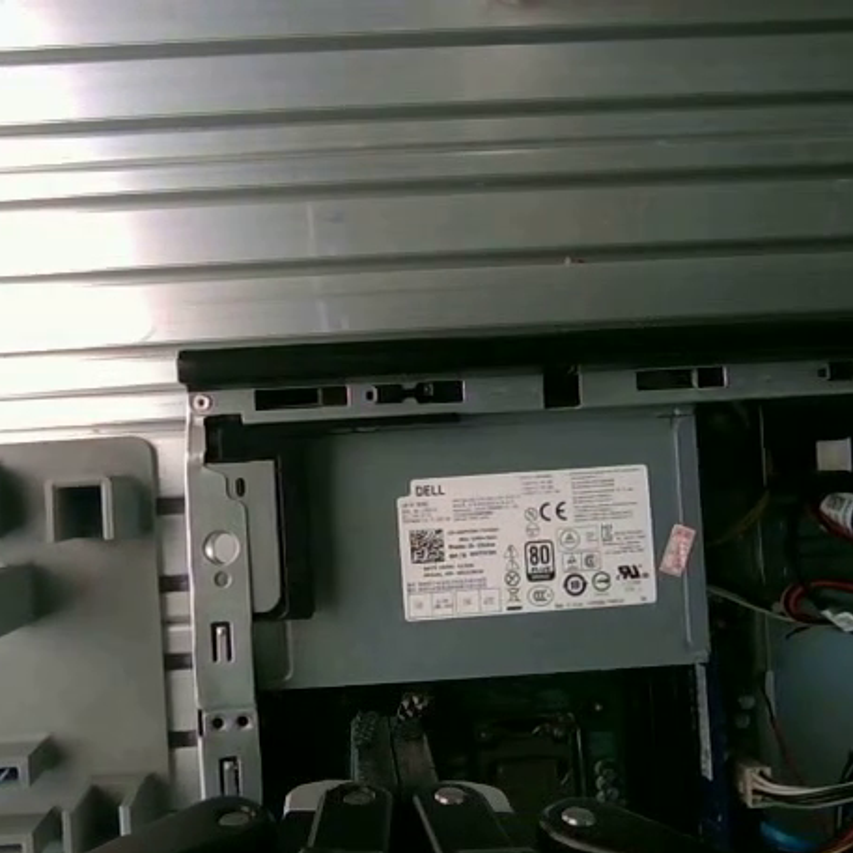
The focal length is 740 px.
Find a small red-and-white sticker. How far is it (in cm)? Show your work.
Position in the image: (678, 549)
Edge pixels: (670, 574), (685, 528)
Size in the image = sqrt((685 - 670)^2 + (574 - 528)^2) = 48 px
Physical size ≈ 1.5 cm
Depth = focal length * physical size / size in the image = 740 * 1.5 / 48 = 23.1 cm
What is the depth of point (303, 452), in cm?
21.9
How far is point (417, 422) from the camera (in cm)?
22.2
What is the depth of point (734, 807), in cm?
34.3
